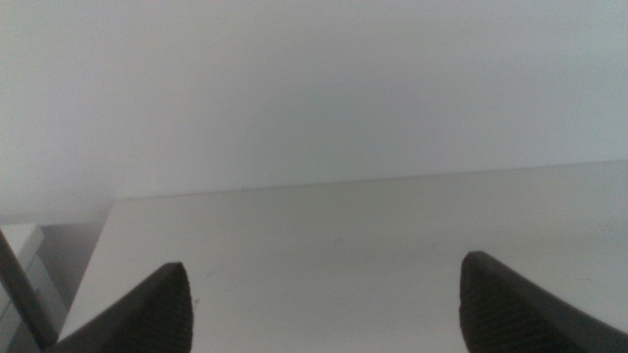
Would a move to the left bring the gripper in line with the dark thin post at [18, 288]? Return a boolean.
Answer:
True
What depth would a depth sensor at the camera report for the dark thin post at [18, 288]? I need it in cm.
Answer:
40.4cm
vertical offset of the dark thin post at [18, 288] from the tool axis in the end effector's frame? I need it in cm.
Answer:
17.3cm down
